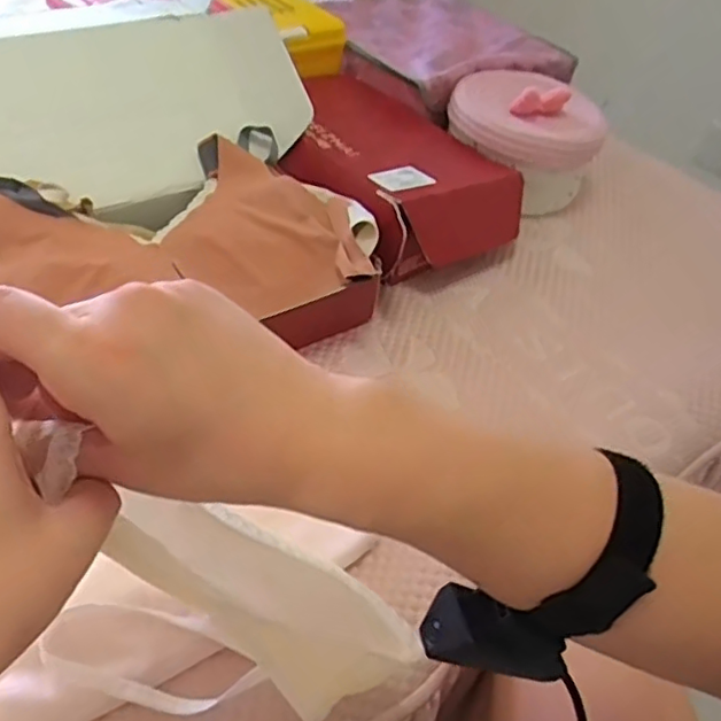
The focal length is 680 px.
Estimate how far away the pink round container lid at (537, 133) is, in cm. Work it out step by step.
Edges: (451, 92), (601, 145)
Physical size ≈ 20.8 cm
Size in the image = √((601 - 451)² + (145 - 92)²) = 159 px
Depth = focal length · physical size / size in the image = 680 · 20.8 / 159 = 89.0 cm
